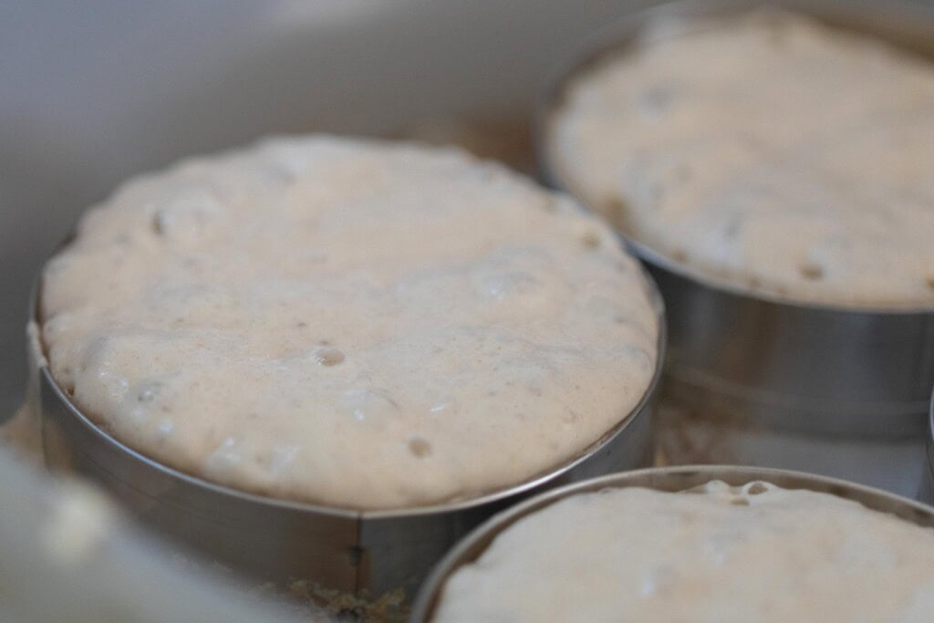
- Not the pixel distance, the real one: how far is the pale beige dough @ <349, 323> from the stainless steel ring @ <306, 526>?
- 4.6 cm
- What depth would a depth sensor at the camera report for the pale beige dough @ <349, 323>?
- 27.4 cm
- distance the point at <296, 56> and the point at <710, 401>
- 11.3 cm
